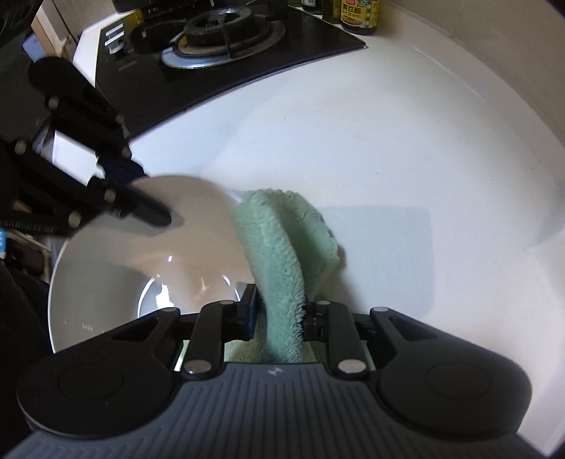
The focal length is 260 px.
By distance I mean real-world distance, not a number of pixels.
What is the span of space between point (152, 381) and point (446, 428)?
6.3 centimetres

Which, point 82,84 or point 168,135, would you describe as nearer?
point 82,84

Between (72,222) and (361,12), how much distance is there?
0.488m

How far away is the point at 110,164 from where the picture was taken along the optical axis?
0.168 m

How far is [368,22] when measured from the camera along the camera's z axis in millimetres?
329

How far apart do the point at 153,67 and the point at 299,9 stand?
32.1 centimetres

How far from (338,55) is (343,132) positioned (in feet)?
0.567

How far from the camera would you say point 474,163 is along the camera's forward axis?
0.771 ft

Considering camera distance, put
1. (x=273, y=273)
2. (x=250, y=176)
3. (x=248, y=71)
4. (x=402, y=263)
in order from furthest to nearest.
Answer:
1. (x=248, y=71)
2. (x=250, y=176)
3. (x=402, y=263)
4. (x=273, y=273)

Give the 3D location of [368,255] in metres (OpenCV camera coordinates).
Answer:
(0.078, 0.020, 0.212)

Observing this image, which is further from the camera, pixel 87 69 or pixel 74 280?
pixel 87 69

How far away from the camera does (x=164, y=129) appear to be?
287 mm

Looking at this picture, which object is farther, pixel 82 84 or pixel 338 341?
pixel 82 84

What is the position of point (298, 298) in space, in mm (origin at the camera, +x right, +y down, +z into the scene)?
(11, 29, 114)

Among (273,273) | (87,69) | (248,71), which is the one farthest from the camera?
(87,69)

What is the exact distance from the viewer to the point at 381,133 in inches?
10.14

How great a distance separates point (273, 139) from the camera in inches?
10.42

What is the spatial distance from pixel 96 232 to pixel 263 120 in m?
0.205

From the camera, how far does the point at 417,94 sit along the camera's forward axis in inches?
11.08

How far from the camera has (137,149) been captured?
0.912ft

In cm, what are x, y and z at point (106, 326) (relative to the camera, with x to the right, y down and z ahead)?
(-13.7, 7.8, 17.5)

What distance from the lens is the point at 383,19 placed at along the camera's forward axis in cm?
34.6

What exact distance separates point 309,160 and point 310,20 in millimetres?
348
